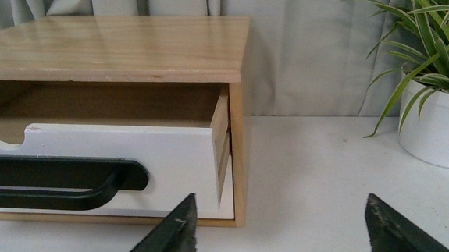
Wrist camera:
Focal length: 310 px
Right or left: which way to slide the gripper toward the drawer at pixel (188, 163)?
left
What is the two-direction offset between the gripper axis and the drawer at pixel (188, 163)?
54 mm to the left / 67 mm down
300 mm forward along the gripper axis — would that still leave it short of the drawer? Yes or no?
no
